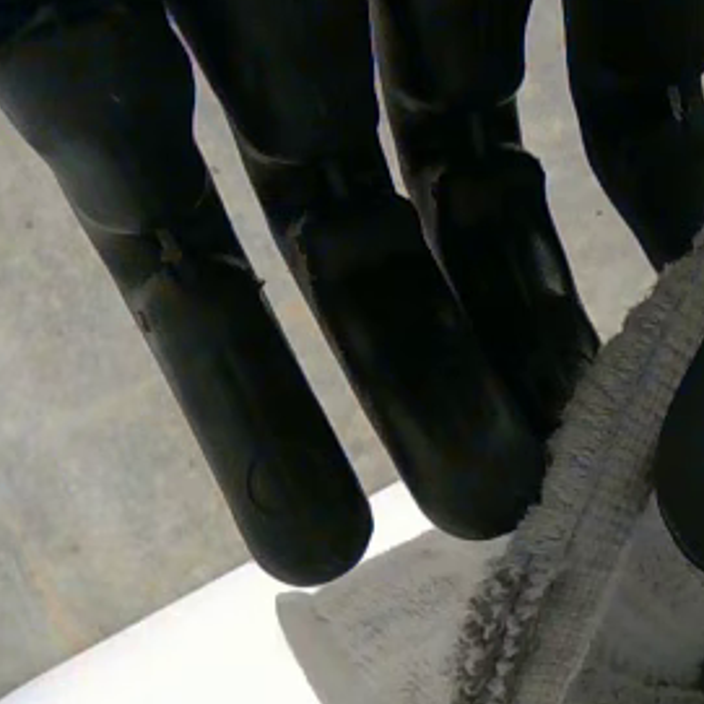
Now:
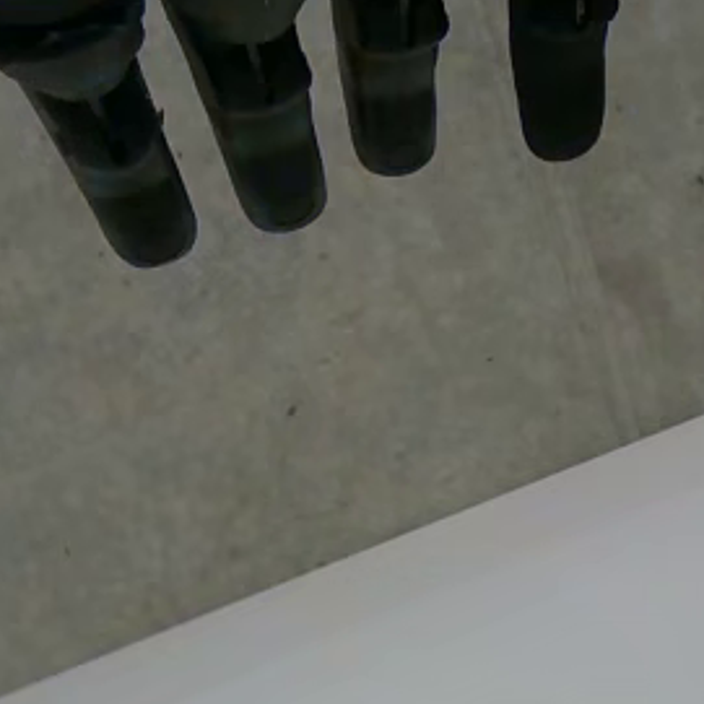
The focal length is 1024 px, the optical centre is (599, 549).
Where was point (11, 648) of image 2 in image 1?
[150, 566]
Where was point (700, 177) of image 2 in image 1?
out of view
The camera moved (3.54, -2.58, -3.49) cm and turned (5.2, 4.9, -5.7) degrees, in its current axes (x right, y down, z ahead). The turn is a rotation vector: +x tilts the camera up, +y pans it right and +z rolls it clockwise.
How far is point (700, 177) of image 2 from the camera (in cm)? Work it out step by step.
Match in image 1: out of view, so can't triangulate
Estimated depth: about 69.0 cm
